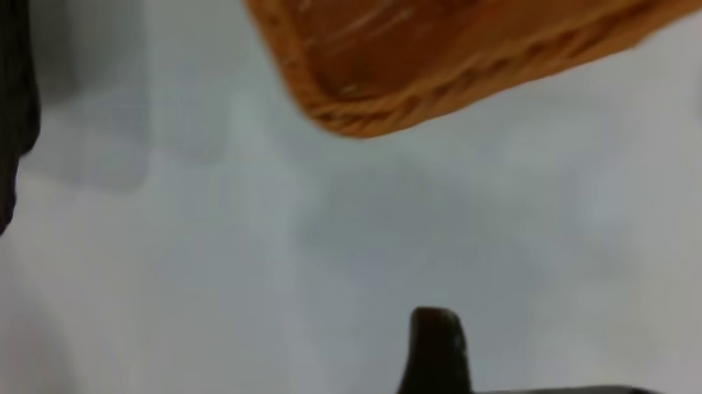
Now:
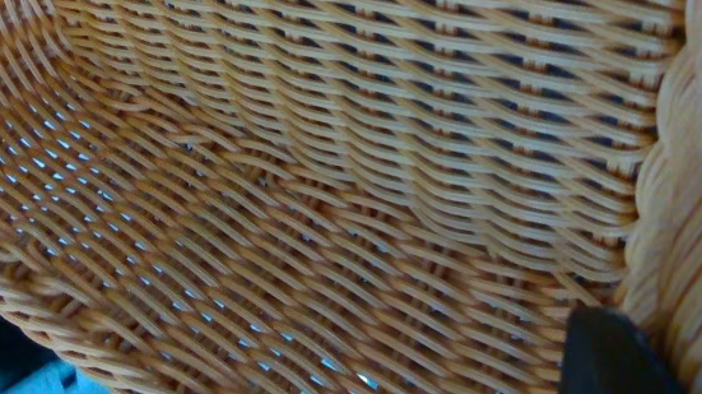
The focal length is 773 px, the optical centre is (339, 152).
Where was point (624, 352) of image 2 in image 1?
on the gripper
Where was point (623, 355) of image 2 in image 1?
on the gripper
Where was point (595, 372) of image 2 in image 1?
on the gripper
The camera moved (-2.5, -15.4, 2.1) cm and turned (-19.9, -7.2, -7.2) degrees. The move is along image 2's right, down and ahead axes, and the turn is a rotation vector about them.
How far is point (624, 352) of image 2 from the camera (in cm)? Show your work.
In image 1: it moves with the camera, so can't triangulate
Depth ≈ 10.7 cm
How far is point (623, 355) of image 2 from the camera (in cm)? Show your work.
In image 1: it moves with the camera, so can't triangulate
Depth ≈ 10.6 cm
